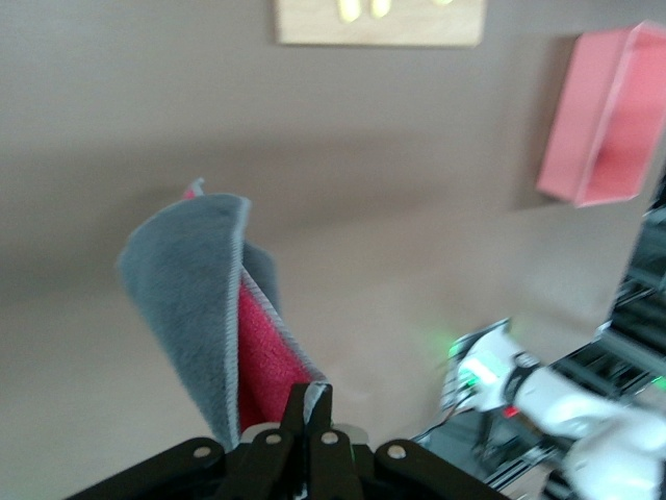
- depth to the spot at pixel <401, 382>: 901 millimetres
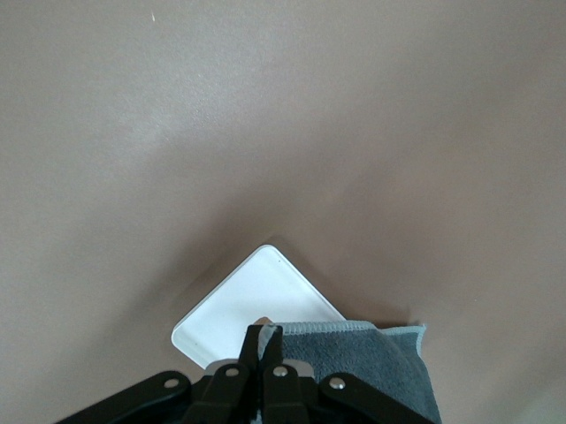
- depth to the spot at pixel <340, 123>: 267 millimetres
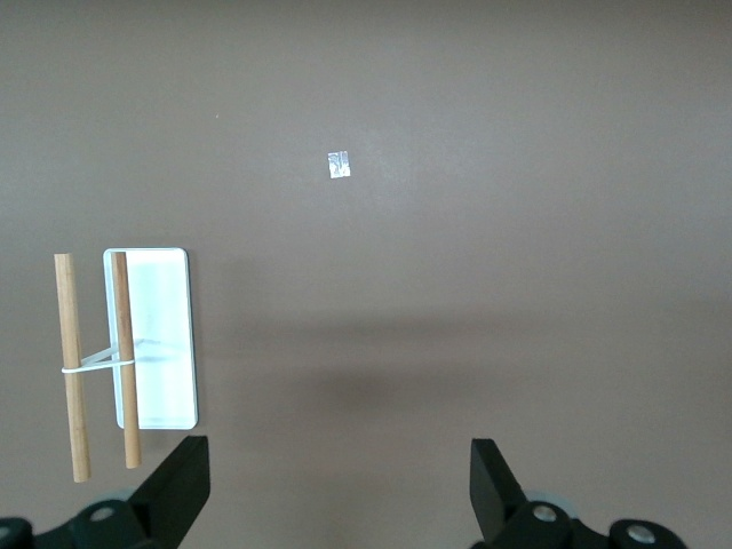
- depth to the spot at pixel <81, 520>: 101 millimetres
